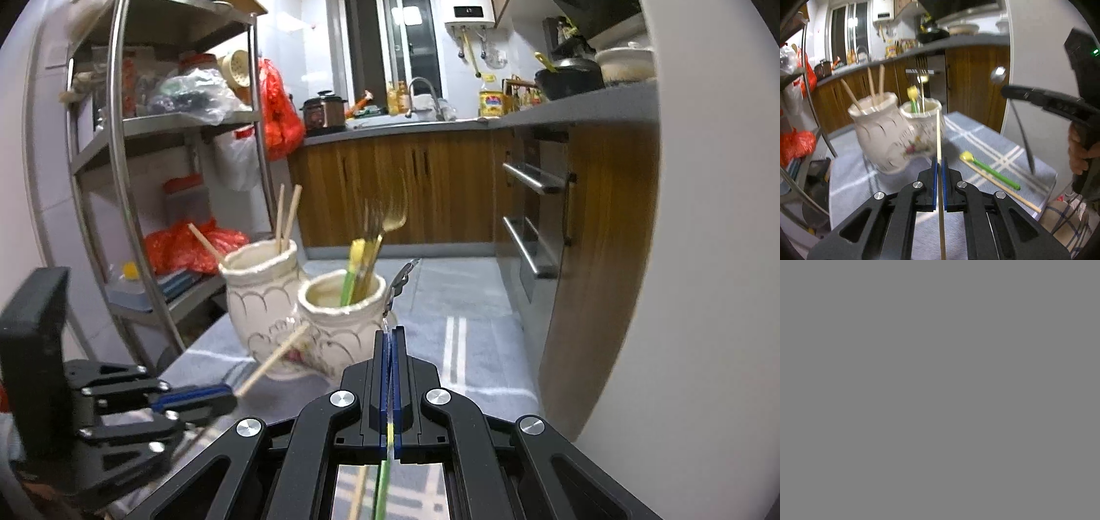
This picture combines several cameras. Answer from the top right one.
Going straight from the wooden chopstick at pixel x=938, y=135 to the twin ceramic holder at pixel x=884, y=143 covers 8.4 centimeters.
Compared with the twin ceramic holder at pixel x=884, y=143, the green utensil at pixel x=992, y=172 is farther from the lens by 3.1 centimeters.
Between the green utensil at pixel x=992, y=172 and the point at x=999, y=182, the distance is 2.5 centimeters.
